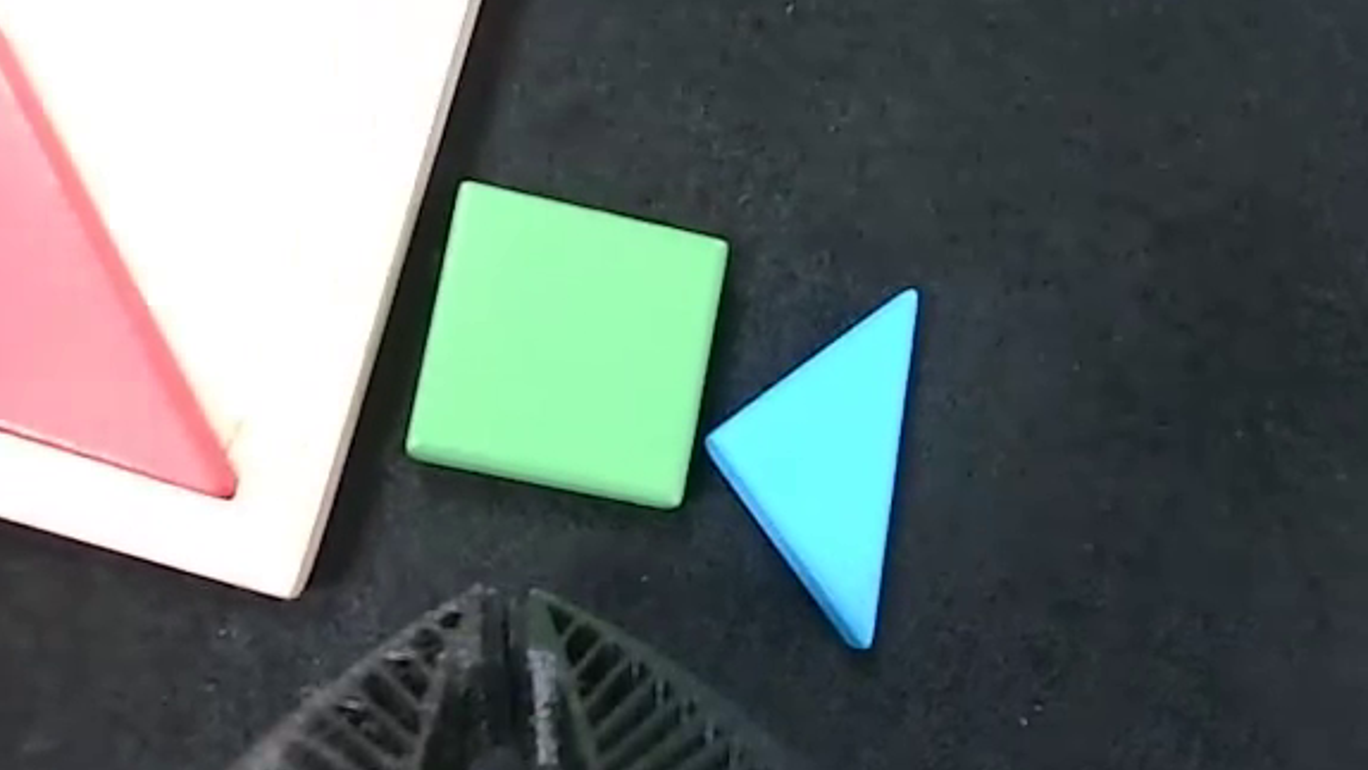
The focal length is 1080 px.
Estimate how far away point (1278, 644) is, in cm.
15.9
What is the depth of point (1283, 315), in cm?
16.2
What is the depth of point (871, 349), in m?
0.148
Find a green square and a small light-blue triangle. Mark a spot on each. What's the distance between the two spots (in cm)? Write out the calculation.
Green square: pixel (575, 315), depth ≈ 14.3 cm
Small light-blue triangle: pixel (804, 454), depth ≈ 14.6 cm
Offset across the image ≈ 3.6 cm
Depth offset = 14.6 - 14.3 = 0.3 cm
Total distance = √(offset across the image² + depth offset²) = √(3.6² + 0.3²) = 3.6 cm
